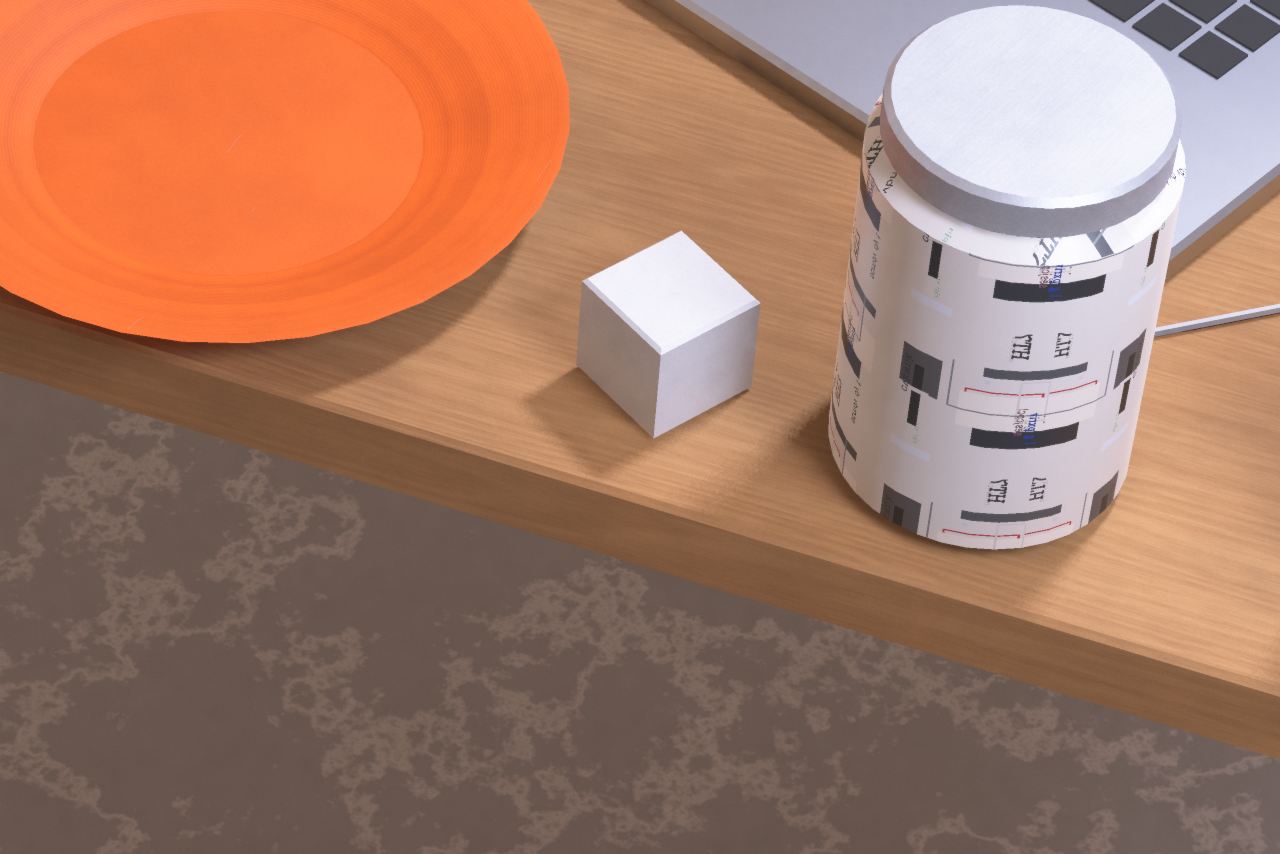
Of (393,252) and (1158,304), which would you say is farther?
(393,252)

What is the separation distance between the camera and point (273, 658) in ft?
8.106

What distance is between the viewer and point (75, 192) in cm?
141.7

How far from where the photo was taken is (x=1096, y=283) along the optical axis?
1.261m

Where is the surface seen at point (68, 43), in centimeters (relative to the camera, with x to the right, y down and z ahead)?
(-18.1, -12.2, 146.0)

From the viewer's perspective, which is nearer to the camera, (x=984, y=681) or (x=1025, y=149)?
(x=1025, y=149)

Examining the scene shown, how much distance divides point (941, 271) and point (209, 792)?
120.6 cm

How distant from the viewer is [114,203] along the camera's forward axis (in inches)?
55.68

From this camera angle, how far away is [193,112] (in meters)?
1.445

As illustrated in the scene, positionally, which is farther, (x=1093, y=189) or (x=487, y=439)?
(x=487, y=439)

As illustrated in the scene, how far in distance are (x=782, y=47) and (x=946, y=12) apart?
5.7cm

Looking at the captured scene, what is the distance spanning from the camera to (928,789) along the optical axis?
243.4cm

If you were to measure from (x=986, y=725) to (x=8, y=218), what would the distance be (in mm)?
1157

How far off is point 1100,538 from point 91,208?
326 millimetres

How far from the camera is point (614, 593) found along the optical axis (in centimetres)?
251.7

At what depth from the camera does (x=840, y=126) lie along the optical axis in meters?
1.460

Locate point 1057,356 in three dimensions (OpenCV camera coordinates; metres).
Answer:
(0.116, -0.020, 1.277)

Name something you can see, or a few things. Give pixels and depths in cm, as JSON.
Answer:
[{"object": "jar", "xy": [1005, 276], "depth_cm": 125.4}]
